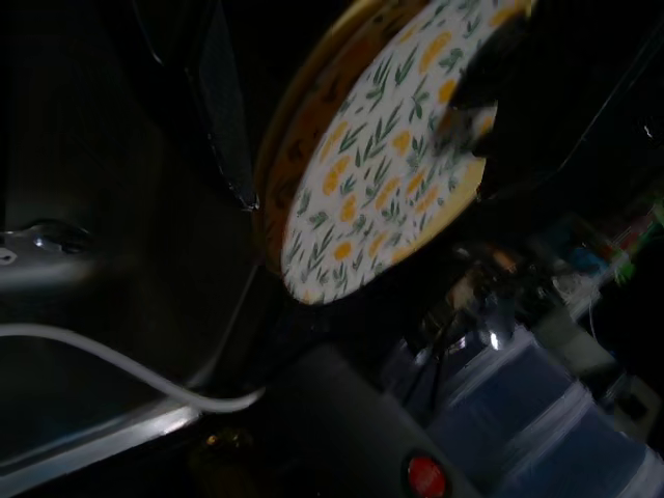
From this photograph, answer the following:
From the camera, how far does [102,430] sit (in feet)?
1.143

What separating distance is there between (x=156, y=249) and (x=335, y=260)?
0.262m

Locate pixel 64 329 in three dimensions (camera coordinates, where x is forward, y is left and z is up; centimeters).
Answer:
(38.1, 24.8, -6.8)

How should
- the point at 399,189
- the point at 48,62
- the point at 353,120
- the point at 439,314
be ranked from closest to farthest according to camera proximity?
the point at 353,120, the point at 399,189, the point at 48,62, the point at 439,314

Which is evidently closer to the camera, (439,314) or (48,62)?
(48,62)

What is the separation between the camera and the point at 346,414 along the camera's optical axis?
0.379 metres

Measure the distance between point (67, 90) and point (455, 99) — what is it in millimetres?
301

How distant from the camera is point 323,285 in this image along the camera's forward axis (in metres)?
0.243

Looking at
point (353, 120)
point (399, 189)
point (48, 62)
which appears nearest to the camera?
point (353, 120)

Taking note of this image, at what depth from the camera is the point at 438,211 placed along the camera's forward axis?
0.295 metres

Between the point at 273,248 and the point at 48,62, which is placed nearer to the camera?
the point at 273,248

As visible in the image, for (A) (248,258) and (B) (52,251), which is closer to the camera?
(A) (248,258)

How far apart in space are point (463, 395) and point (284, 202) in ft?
1.431

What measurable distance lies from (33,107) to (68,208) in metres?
0.100

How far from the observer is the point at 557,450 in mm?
465

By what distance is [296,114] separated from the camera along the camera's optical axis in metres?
0.150

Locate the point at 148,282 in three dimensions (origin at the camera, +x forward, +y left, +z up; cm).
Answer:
(43.0, 19.1, -2.8)

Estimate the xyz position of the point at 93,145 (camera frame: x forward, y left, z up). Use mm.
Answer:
(363, 210, 98)

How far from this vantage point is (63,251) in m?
0.405

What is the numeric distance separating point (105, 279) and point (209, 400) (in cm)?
17.2

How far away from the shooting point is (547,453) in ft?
1.524

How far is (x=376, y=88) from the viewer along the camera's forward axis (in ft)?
0.520

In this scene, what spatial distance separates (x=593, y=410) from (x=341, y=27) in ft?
1.833
